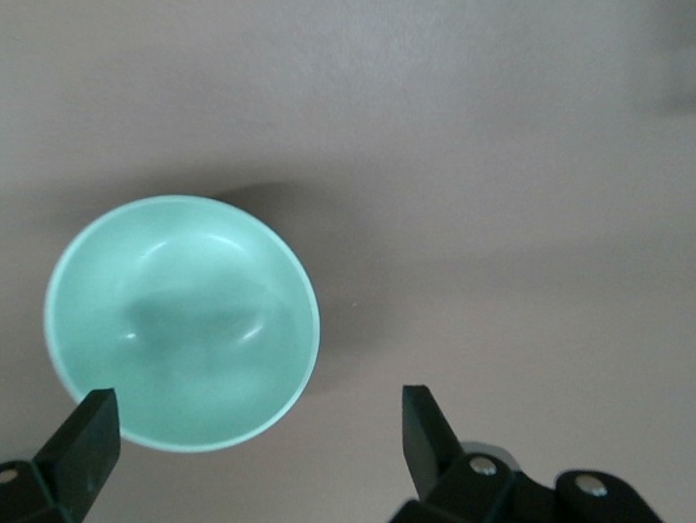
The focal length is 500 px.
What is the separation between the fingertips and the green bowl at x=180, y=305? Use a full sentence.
The distance from the fingertips to the green bowl is 12.5 cm.

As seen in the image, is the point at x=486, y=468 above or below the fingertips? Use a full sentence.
The point at x=486, y=468 appears below the fingertips in the image.

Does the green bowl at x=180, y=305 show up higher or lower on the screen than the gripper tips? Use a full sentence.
In the 2D image, the green bowl at x=180, y=305 appears higher than the gripper tips.

